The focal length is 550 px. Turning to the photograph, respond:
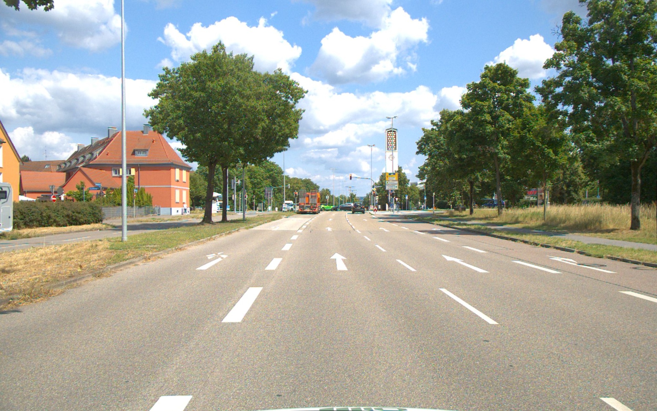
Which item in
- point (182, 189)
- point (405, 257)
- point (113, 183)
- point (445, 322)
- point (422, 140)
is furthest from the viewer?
point (182, 189)

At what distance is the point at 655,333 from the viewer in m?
6.87

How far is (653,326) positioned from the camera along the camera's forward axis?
725 cm

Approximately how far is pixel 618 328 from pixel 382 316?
3.03 meters

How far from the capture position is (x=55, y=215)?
125ft

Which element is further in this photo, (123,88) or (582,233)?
(582,233)

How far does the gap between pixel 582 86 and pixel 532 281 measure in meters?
19.6

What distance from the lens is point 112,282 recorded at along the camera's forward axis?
10900 millimetres

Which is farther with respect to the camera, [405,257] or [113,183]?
[113,183]

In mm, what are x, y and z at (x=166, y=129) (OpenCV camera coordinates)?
(-11217, -4645, 37054)

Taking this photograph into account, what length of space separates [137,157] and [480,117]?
46.3 m

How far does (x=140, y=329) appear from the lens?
6736mm

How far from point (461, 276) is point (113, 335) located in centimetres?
804

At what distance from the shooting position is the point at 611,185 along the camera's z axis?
2186 inches

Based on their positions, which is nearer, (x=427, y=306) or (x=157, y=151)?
(x=427, y=306)

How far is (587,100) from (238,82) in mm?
20288

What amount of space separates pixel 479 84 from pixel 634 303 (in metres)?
40.9

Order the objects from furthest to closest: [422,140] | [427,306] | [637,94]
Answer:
[422,140] → [637,94] → [427,306]

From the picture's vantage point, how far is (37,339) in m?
6.16

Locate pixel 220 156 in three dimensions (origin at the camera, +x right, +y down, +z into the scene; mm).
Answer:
(-7642, -2956, 37093)

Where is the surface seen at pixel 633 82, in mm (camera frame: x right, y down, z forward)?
(13258, -5058, 24418)

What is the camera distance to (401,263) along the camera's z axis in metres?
15.1

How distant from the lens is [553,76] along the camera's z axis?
2819 cm
